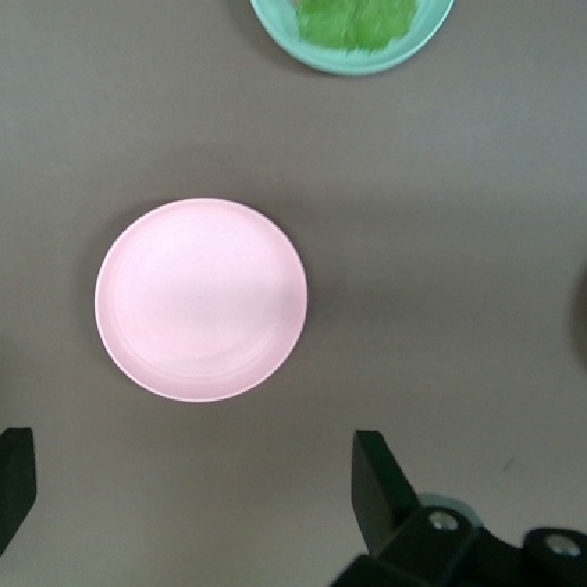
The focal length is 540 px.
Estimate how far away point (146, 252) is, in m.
0.502
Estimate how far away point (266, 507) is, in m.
0.589
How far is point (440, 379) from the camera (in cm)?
57.9
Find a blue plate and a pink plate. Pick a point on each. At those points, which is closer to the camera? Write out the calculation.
Blue plate: at (276, 13), depth ≈ 46.8 cm
Pink plate: at (202, 295), depth ≈ 52.1 cm
Compare the depths: 46.8 < 52.1
Closer to the camera: blue plate
